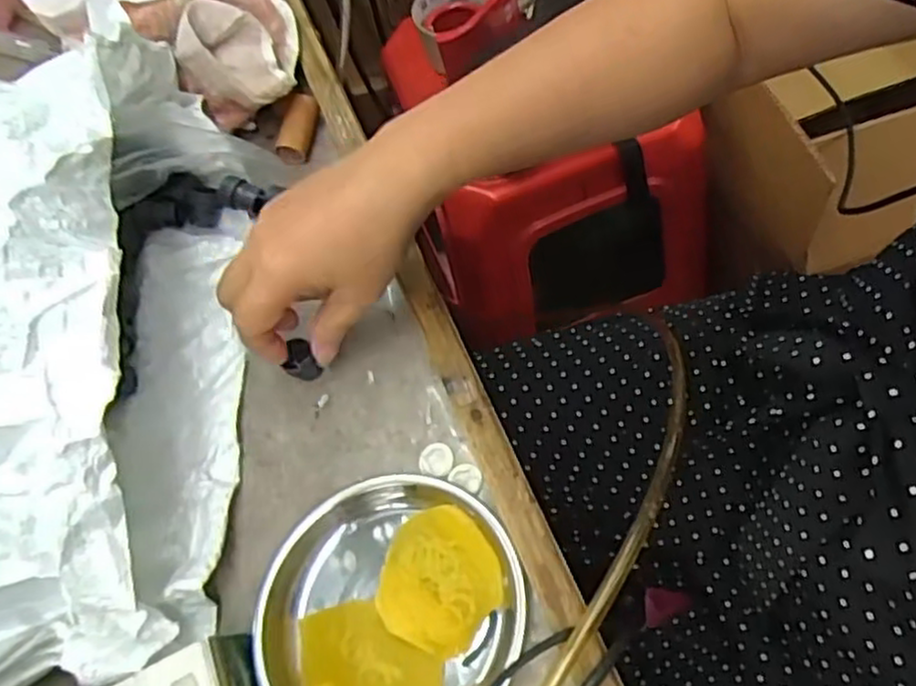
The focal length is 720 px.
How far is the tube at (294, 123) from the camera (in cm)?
50.2
